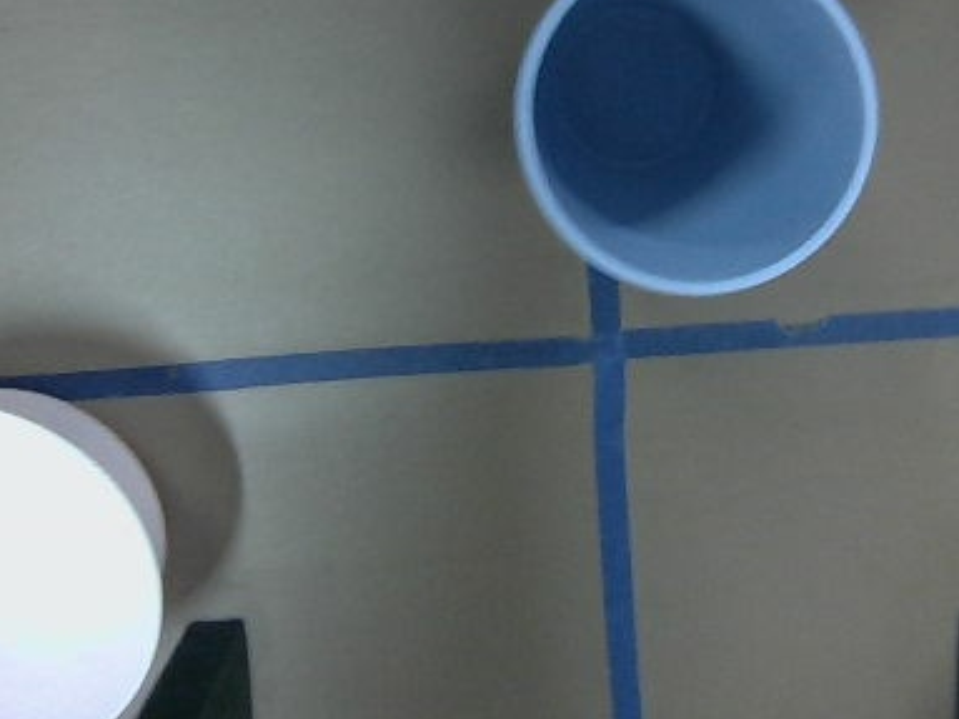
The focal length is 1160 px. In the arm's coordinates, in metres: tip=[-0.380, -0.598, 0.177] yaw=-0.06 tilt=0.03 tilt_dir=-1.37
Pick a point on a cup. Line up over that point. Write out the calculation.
Cup: pixel (694, 91)
Spot straight below the gripper: (543, 310)
Gap right in the image ≈ 0.047 m
Gap up in the image ≈ 0.069 m
Image right, in the arm's axes = (cos(yaw), sin(yaw)) = (cos(-0.06), sin(-0.06)) = (0.998, -0.060)
Image up, in the arm's axes = (-sin(yaw), cos(yaw)) = (0.060, 0.998)
Move = gap right × image right + gap up × image up = 0.047 × (0.998, -0.060) + 0.069 × (0.060, 0.998) = (0.051, 0.066) m
New position = tip + move = (-0.380, -0.598) + (0.051, 0.066) = (-0.329, -0.532) m
Distance to move = √(0.051² + 0.066²) = 0.083 m
Already lined up (within 0.02 m)? 0.083 ≥ 0.02, so no
